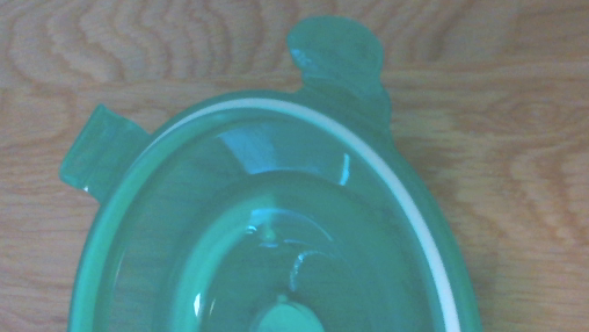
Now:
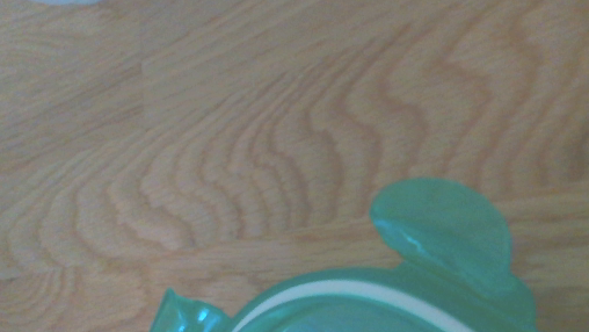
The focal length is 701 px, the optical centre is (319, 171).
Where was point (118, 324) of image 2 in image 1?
[40, 141]
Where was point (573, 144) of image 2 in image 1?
[437, 34]
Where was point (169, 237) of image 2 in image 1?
[100, 71]
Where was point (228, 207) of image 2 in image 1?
[159, 51]
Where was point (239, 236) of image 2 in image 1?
[165, 76]
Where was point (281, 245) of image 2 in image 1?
[200, 87]
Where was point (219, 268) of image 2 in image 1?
[142, 102]
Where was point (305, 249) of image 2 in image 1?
[220, 92]
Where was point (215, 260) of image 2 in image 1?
[139, 94]
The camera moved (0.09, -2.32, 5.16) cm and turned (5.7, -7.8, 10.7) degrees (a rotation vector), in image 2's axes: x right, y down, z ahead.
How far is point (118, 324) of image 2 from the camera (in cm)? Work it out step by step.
Match in image 1: (40, 141)
Lens distortion: small
Corrected for the turn = (40, 141) rotated by (-5.7, 7.8, -10.7) degrees = (150, 252)
Disparity in y = 252 − 324 = -72 px
Pixels from centre = 252 − 171 = 81 px
Depth = (focal length × move down − pixels from centre × move ahead) / disparity = (701 × (-2.32) − 81 × 5.16) / (-72) = (-1626.32 − 417.96) / (-72) = -2044.28 / (-72) = 28.4 cm
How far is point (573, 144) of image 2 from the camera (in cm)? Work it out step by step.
Match in image 1: (437, 34)
Lens distortion: small
Corrected for the turn = (437, 34) rotated by (-5.7, 7.8, -10.7) degrees = (513, 73)
Disparity in y = 73 − 144 = -71 px
Pixels from centre = 73 − 171 = -98 px
Depth = (focal length × move down − pixels from centre × move ahead) / disparity = (701 × (-2.32) − (-98) × 5.16) / (-71) = (-1626.32 − (-505.68)) / (-71) = -1120.64 / (-71) = 15.8 cm
